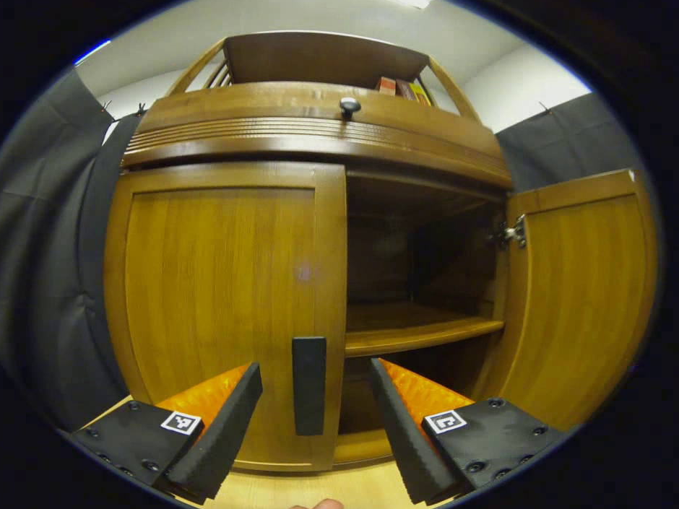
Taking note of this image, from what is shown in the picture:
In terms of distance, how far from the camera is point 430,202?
36.4 cm

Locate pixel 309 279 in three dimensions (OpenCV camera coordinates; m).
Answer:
(-0.030, 0.028, 0.230)

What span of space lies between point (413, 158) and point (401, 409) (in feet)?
0.932

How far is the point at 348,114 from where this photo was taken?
0.243m

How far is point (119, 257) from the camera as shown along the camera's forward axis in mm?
173

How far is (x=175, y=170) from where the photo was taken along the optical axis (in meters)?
0.196

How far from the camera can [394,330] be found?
1.005ft

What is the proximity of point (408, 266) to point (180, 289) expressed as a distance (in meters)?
0.568

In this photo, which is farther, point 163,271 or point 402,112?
point 402,112

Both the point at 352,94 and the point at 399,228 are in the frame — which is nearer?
the point at 352,94

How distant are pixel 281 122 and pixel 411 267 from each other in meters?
0.530

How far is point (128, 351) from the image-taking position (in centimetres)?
16.5

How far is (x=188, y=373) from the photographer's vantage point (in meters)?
0.189

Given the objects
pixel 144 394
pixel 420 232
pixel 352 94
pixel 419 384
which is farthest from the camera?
pixel 420 232

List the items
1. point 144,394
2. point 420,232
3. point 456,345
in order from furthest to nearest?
point 420,232 > point 456,345 > point 144,394

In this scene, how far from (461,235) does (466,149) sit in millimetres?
200

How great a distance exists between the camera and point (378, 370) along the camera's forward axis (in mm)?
133

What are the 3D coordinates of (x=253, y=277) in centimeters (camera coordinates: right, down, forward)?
(-8.4, 2.6, 21.6)

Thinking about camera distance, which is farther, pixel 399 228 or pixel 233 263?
pixel 399 228

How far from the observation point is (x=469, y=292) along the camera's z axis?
1.271ft

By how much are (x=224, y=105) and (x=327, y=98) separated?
13.9cm

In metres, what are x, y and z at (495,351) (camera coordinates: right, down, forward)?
(0.268, 0.178, 0.289)

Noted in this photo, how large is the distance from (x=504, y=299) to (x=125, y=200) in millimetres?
550
